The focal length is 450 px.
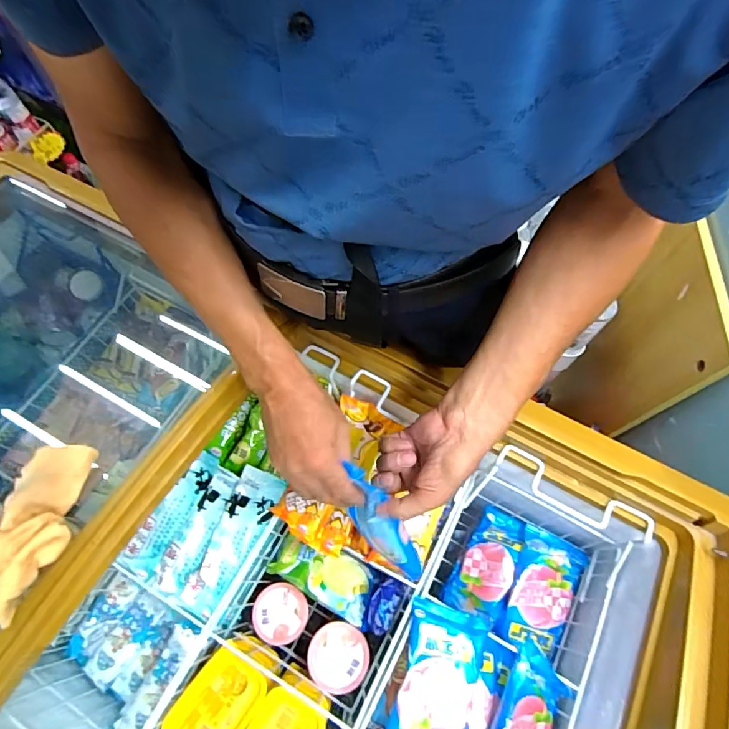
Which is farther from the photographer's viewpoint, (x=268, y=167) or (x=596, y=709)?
(x=596, y=709)

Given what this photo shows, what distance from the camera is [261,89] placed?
0.220 metres

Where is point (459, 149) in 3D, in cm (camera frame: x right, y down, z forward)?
(4.7, -10.7, 22.3)

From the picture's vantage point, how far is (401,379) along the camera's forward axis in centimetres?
59.5

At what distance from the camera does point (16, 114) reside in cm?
117.3

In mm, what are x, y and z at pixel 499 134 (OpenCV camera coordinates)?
(65, -111, 217)

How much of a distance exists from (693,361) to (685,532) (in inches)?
10.73

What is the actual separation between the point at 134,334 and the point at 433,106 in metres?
0.705

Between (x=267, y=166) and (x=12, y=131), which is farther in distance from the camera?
(x=12, y=131)

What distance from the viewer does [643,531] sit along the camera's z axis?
1.733 feet

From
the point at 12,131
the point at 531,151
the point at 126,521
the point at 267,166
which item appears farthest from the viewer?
the point at 12,131

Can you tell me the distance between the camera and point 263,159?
272 mm

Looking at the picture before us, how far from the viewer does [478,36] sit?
0.597ft

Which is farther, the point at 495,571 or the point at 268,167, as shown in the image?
the point at 495,571

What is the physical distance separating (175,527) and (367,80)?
597mm

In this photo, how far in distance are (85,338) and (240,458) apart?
34.7cm

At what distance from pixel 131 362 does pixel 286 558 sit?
1.307 feet

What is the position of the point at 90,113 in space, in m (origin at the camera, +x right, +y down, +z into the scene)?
(-0.203, -0.186, 0.331)

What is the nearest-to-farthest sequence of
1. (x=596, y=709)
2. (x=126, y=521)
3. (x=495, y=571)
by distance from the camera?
(x=126, y=521) → (x=596, y=709) → (x=495, y=571)

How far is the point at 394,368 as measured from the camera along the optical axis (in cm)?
59.4

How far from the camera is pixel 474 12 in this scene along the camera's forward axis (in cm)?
17.6

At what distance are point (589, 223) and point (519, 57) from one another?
20.5 centimetres

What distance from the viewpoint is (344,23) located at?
190 millimetres
